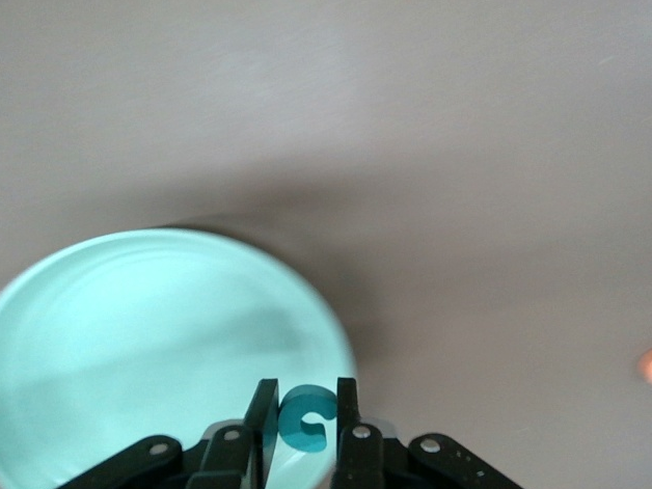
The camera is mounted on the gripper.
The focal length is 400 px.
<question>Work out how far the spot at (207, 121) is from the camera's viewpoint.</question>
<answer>Around 20.8 cm.</answer>
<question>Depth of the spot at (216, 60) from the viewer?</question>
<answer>Around 20.2 cm.</answer>
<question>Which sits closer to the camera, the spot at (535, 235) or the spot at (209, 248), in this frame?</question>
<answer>The spot at (209, 248).</answer>
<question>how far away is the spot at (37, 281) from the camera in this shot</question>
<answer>Around 19.6 cm.</answer>
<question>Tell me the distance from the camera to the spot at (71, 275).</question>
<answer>Around 20.1 cm.</answer>
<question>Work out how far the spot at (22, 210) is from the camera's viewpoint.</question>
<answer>Around 20.6 cm.</answer>
